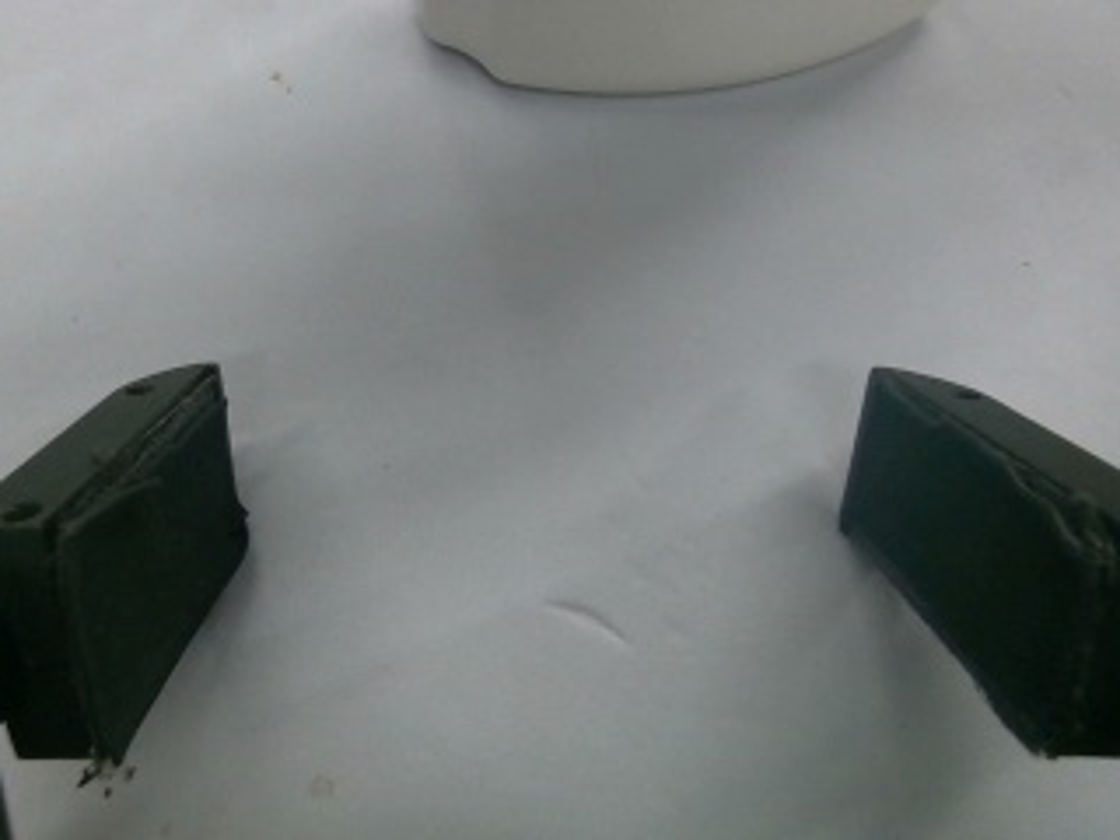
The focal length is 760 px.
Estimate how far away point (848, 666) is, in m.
0.095
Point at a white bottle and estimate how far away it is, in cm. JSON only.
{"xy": [561, 43], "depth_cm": 12.8}
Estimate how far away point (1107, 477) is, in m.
0.069
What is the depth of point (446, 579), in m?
0.099
